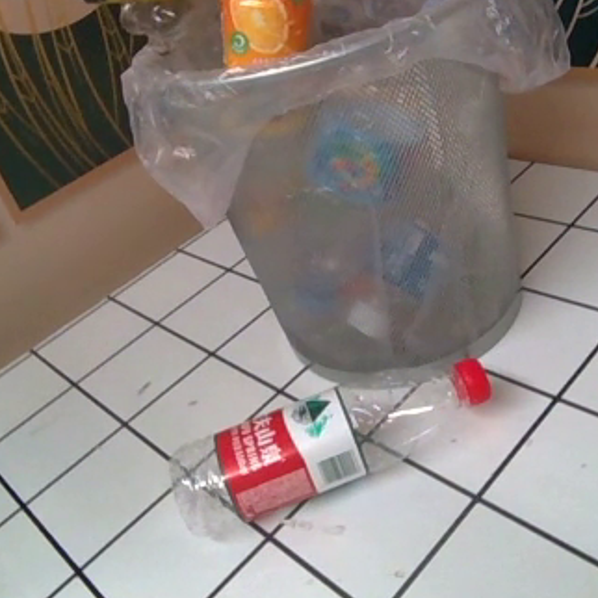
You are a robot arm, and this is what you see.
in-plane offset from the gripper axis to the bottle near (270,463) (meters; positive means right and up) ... (-0.036, -0.275)
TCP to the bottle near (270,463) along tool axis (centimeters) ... 28.9
